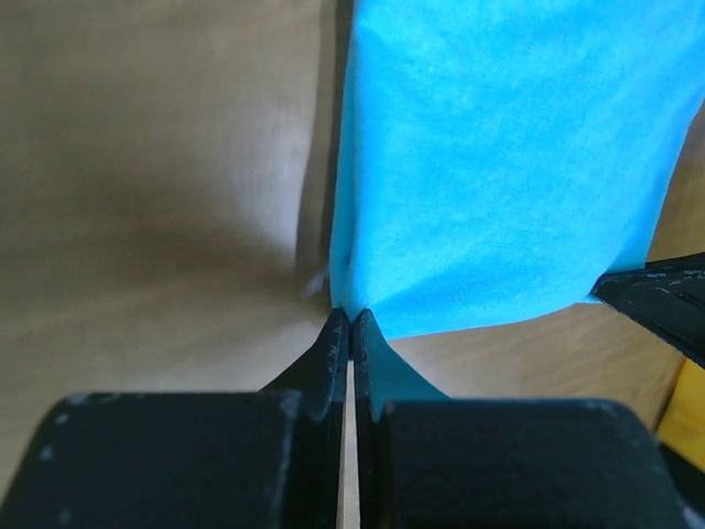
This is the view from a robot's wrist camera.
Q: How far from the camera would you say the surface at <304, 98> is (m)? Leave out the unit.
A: 0.126
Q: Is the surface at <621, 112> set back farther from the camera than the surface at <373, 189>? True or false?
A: True.
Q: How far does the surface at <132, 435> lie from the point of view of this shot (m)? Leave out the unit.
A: 0.032
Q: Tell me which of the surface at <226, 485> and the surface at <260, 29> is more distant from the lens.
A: surface at <260, 29>
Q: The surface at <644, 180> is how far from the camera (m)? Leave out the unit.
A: 0.213
